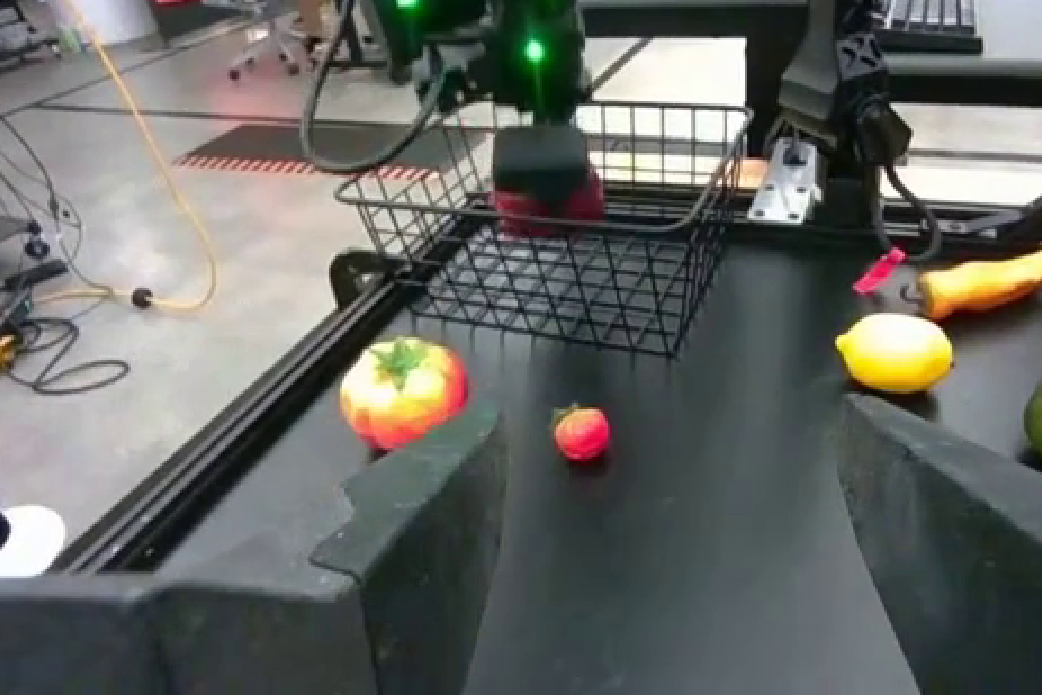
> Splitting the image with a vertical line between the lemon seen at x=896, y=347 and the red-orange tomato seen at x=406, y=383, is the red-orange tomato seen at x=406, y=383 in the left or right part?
left
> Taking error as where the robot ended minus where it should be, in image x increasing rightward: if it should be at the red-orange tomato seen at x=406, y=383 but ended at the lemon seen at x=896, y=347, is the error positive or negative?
positive
